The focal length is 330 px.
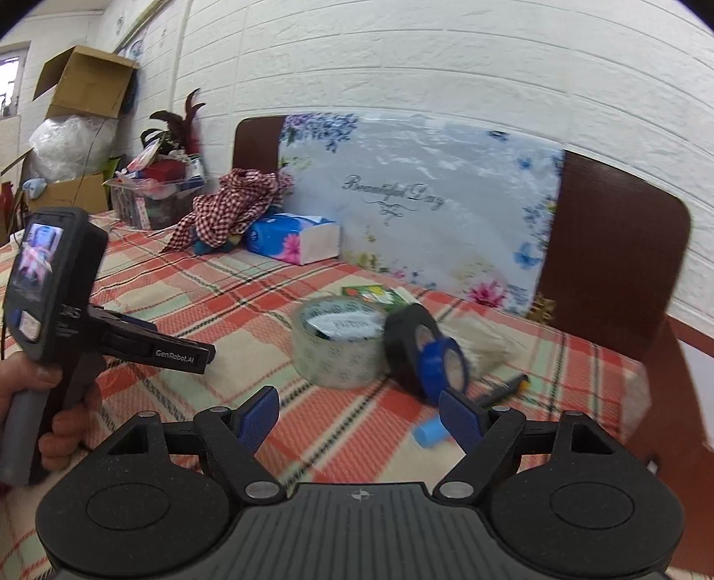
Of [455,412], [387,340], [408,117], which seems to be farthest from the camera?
[408,117]

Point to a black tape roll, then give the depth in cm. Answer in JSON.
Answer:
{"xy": [404, 341], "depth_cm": 25.3}

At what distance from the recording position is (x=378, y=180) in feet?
1.58

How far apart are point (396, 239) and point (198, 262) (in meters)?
0.32

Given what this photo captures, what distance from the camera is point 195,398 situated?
0.23 meters

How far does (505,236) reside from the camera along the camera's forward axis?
1.358 feet

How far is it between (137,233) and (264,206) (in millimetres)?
334

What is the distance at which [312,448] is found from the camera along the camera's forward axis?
210mm

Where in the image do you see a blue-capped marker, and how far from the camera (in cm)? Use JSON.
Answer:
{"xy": [431, 434], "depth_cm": 22.1}

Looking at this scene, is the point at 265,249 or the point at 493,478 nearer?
the point at 493,478

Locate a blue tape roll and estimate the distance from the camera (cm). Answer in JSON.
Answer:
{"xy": [442, 364], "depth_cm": 24.8}

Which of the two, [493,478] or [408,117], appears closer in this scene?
[493,478]

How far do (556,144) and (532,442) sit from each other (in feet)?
1.41

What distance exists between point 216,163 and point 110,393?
66.4 centimetres

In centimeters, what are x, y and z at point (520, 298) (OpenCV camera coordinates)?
(22.2, -2.2, 42.9)

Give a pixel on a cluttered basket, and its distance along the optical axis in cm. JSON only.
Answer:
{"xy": [154, 196], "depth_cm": 59.5}

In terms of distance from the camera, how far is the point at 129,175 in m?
0.57

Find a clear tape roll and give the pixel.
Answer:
(337, 346)

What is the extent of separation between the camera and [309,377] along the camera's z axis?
0.892 feet

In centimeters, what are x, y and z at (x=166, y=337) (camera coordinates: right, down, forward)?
(-13.2, 1.6, 19.6)

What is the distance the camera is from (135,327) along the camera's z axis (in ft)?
0.59

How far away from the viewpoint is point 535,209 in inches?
14.95
